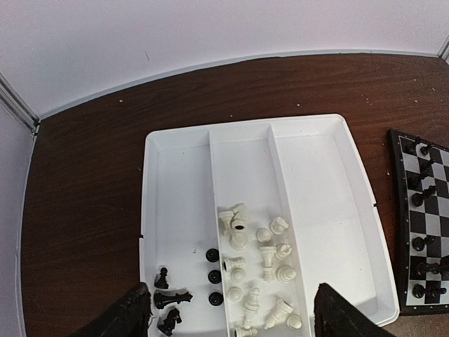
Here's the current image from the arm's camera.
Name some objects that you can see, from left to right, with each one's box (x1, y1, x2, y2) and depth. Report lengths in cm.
1. white plastic tray: [140, 114, 399, 337]; 30.2 cm
2. black chess piece: [154, 291, 193, 310]; 22.3 cm
3. black chess piece: [154, 267, 169, 289]; 23.3 cm
4. black chess piece: [157, 308, 182, 337]; 21.9 cm
5. black chess piece: [206, 249, 219, 263]; 25.5 cm
6. white chess piece: [223, 257, 246, 272]; 24.1 cm
7. white chess piece: [227, 286, 243, 303]; 23.3 cm
8. white chess piece: [230, 268, 246, 283]; 24.3 cm
9. white chess piece: [243, 288, 260, 329]; 22.3 cm
10. white chess piece: [256, 228, 272, 243]; 26.2 cm
11. white chess piece: [264, 298, 293, 329]; 21.8 cm
12. white chess piece: [269, 217, 289, 234]; 25.1 cm
13. white chess piece: [275, 244, 293, 260]; 23.9 cm
14. white chess piece: [276, 265, 297, 284]; 23.5 cm
15. white chess piece: [286, 314, 302, 329]; 21.4 cm
16. black chess piece: [408, 170, 430, 189]; 27.2 cm
17. black chess piece: [411, 185, 436, 207]; 25.7 cm
18. black chess piece: [412, 237, 435, 251]; 23.0 cm

